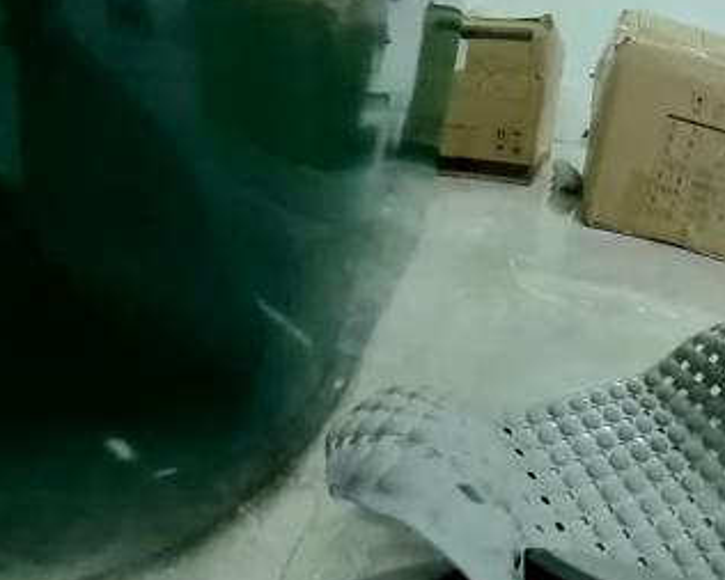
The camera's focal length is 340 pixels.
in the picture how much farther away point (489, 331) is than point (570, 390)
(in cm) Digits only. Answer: 11.7
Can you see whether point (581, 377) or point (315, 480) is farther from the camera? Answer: point (581, 377)
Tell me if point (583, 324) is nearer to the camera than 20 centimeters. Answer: No
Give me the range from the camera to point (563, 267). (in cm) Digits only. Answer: 57.9
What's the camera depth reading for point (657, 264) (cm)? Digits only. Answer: 56.3
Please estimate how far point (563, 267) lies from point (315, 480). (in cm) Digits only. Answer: 54.8
